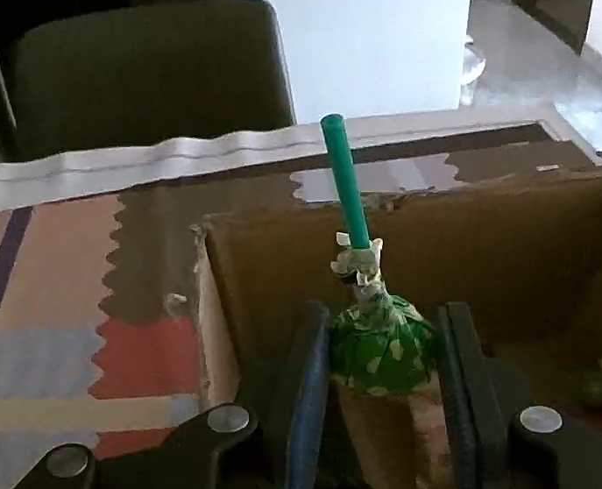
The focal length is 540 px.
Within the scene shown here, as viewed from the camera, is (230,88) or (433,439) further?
(230,88)

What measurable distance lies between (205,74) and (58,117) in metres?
0.21

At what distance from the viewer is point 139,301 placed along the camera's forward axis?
1.352 ft

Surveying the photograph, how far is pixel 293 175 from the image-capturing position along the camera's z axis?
526 mm

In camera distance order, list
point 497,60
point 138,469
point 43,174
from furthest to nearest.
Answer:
point 497,60 → point 43,174 → point 138,469

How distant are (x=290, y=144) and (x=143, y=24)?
0.27m

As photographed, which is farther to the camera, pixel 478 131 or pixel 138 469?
pixel 478 131

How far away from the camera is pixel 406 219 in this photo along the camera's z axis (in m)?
0.25

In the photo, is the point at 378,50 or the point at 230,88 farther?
the point at 378,50

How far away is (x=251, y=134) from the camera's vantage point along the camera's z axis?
0.59 meters

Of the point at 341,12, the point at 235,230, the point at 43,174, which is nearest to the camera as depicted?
the point at 235,230

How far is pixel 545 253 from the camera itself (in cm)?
28.0

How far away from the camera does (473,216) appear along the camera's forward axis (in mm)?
253

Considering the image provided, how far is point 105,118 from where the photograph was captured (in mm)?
659

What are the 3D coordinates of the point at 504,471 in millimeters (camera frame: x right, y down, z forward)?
(29, 35, 72)

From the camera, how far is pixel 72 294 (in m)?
0.42

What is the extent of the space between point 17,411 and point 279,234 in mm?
251

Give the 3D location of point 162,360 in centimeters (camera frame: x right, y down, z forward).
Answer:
(-10.0, 8.3, 37.1)

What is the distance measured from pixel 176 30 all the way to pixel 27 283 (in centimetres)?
37.7

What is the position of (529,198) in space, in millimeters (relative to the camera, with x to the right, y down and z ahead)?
(113, -22, 251)

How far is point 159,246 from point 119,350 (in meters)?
0.11

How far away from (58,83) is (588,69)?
101.09 inches

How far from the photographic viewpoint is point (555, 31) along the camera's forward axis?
8.986 feet
